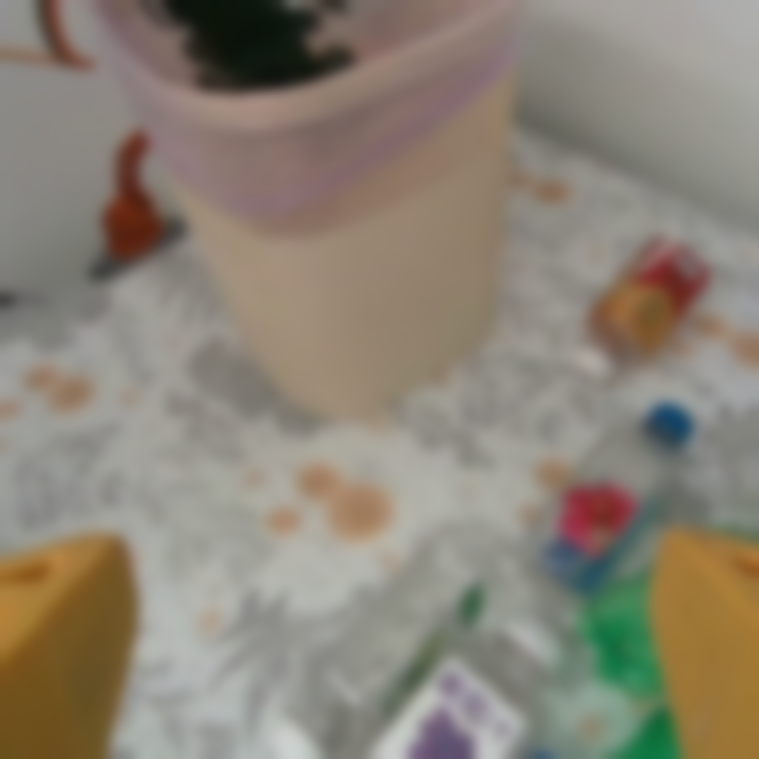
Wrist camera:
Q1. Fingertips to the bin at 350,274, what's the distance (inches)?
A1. Approximately 15.6 in.

